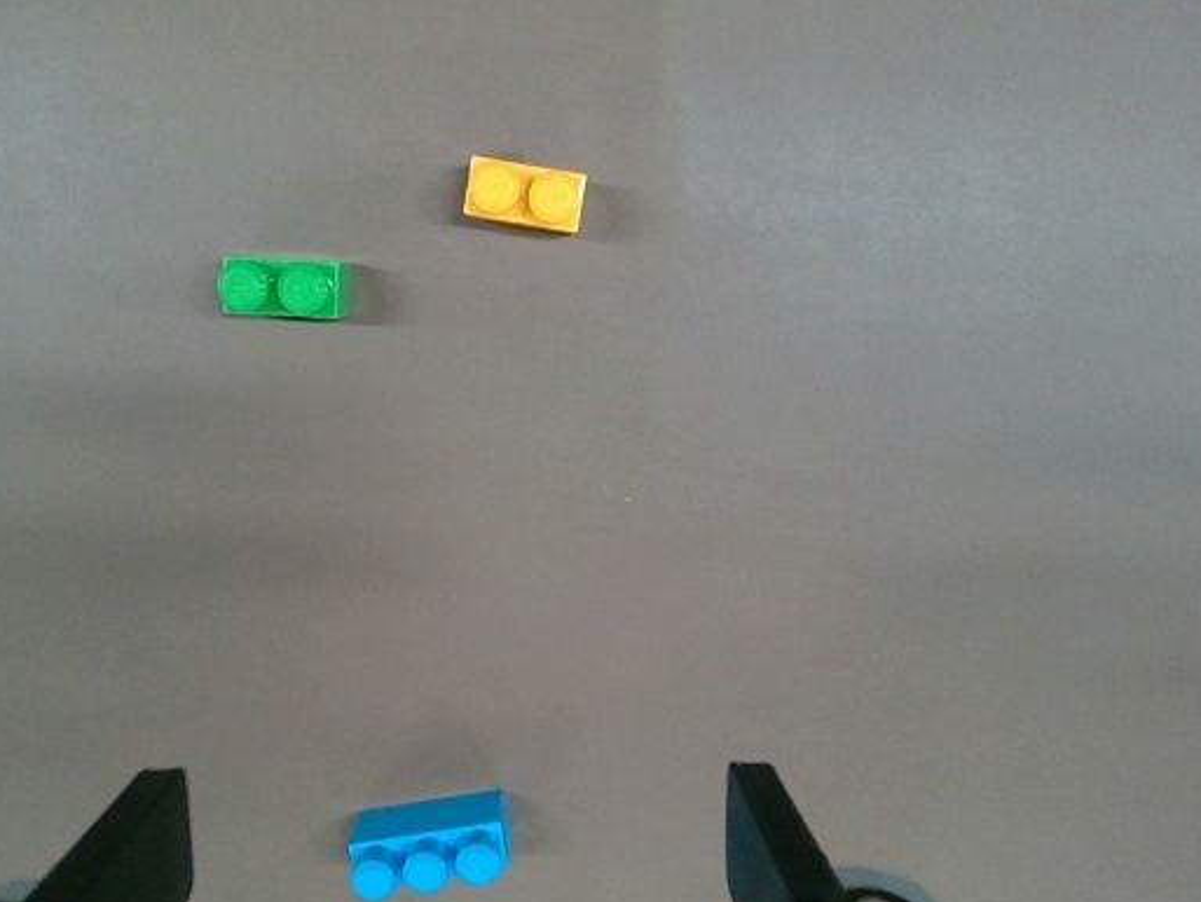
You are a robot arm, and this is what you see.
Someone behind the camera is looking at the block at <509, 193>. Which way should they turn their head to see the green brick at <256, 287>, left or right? Left
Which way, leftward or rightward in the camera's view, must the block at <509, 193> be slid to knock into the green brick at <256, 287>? Leftward
